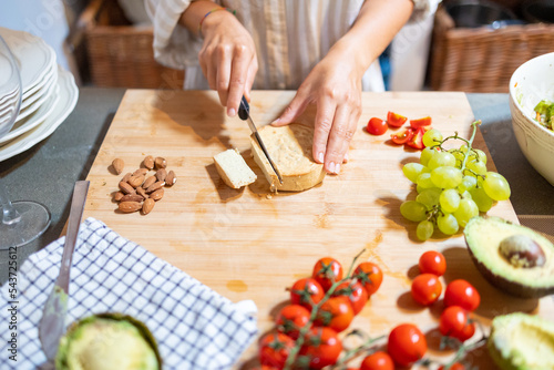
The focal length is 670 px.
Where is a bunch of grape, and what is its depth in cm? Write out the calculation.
Position in the image: (450, 185)
Edges: (416, 233), (480, 121)
Size in the image = sqrt((480 - 416)^2 + (233 - 121)^2) = 129 px
Real size ≈ 12.1 cm
Distance = focal length * real size / size in the image = 670 * 12.1 / 129 = 62.8 cm
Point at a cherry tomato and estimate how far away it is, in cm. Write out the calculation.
Position in the image: (406, 345)
Edges: (403, 366), (409, 324)
Size in the image = sqrt((409 - 403)^2 + (366 - 324)^2) = 42 px
Real size ≈ 3.3 cm
Distance = focal length * real size / size in the image = 670 * 3.3 / 42 = 52.6 cm
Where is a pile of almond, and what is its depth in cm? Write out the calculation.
Position in the image: (143, 184)
Edges: (118, 206), (166, 165)
Size in the image = sqrt((166 - 118)^2 + (206 - 165)^2) = 63 px
Real size ≈ 6.4 cm
Distance = focal length * real size / size in the image = 670 * 6.4 / 63 = 68.1 cm
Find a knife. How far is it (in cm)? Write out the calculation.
Position in the image: (61, 285)
Edges: (48, 358), (83, 181)
Size in the image = sqrt((83 - 48)^2 + (358 - 181)^2) = 180 px
Real size ≈ 14.9 cm
Distance = focal length * real size / size in the image = 670 * 14.9 / 180 = 55.5 cm
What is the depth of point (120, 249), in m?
0.604
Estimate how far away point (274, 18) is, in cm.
78.9
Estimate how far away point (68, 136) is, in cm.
77.6
